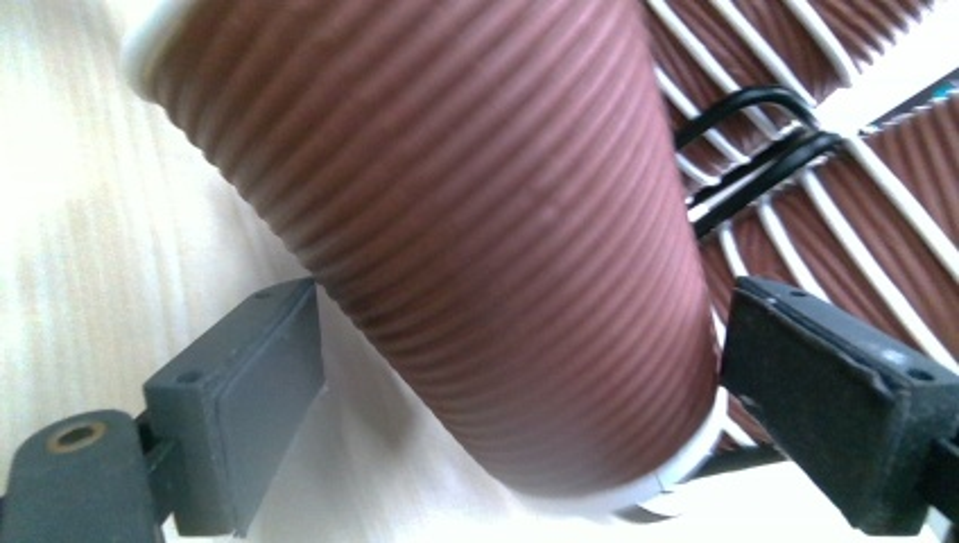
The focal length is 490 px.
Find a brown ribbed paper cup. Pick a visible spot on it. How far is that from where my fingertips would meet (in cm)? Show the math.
Where the fingertips would meet: at (517, 299), depth ≈ 11.2 cm
Brown ribbed paper cup: at (435, 134), depth ≈ 6.7 cm
Forward = object depth - fingertip depth = 6.7 - 11.2 = -4.5 cm
Right of the fingertips ≈ -1.5 cm
Down from the fingertips ≈ -2.5 cm
Total distance = √(forward² + right² + down²) = √((-4.5)² + (-1.5)² + (-2.5)²) = 5.4 cm
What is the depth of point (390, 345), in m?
0.095
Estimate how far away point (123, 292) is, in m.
0.122
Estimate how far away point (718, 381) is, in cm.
9.4
